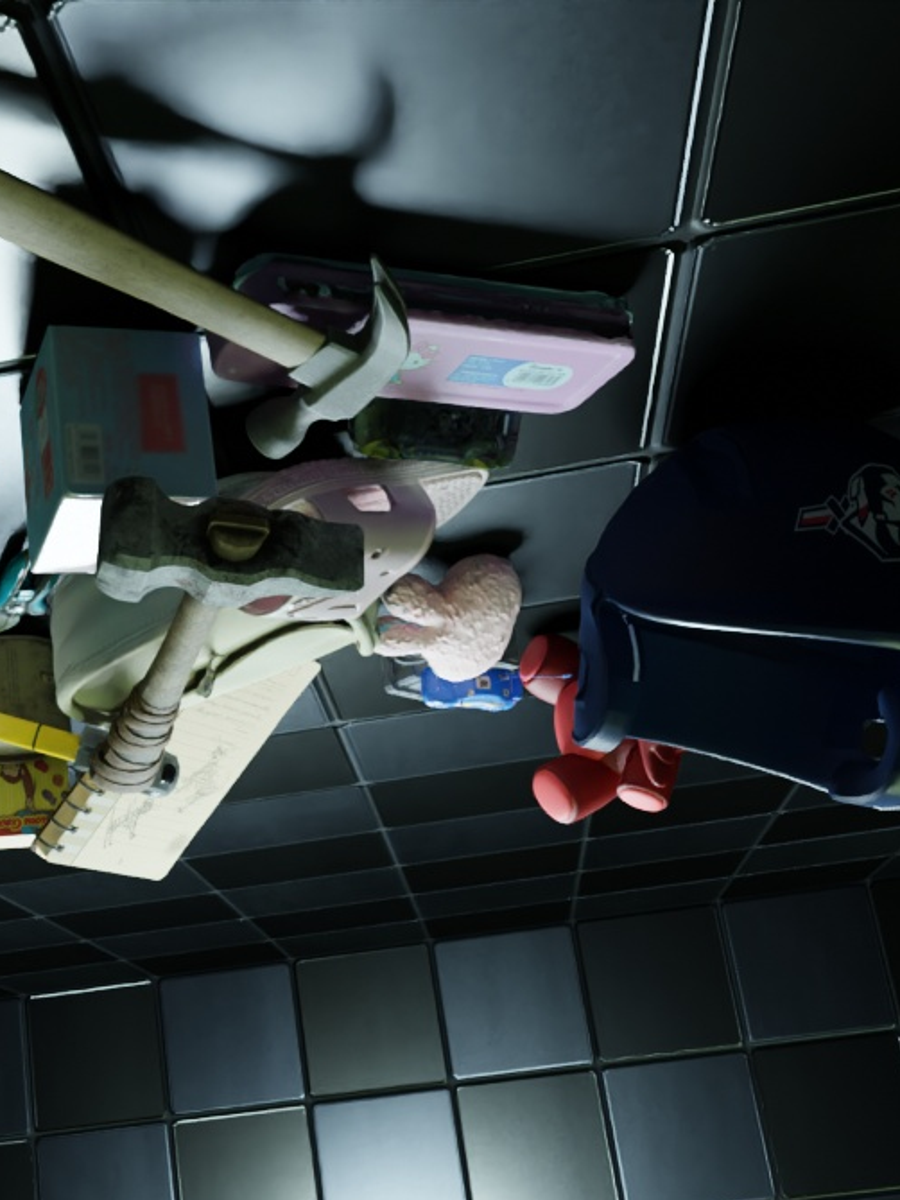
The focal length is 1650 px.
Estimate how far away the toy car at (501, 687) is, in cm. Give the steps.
Edge pixels: (420, 692), (565, 682)
Actual span ≈ 10.6 cm
Span in pixels = √((565 − 420)² + (692 − 682)²) = 145 px
Distance = focal length × actual span / span in pixels = 1650 × 10.6 / 145 = 120.6 cm
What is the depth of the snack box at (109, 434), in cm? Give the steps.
Edge pixels: (88, 327), (88, 575)
Actual span ≈ 12.3 cm
Span in pixels = 575 − 327 = 248 px
Distance = focal length × actual span / span in pixels = 1650 × 12.3 / 248 = 81.8 cm
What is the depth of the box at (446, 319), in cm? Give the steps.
Edge pixels: (212, 338), (615, 376)
Actual span ≈ 19.7 cm
Span in pixels = √((615 − 212)² + (376 − 338)²) = 405 px
Distance = focal length × actual span / span in pixels = 1650 × 19.7 / 405 = 80.3 cm
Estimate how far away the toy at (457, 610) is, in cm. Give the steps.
Edge pixels: (378, 608), (520, 608)
Actual span ≈ 10.0 cm
Span in pixels = 520 − 378 = 142 px
Distance = focal length × actual span / span in pixels = 1650 × 10.0 / 142 = 116.2 cm
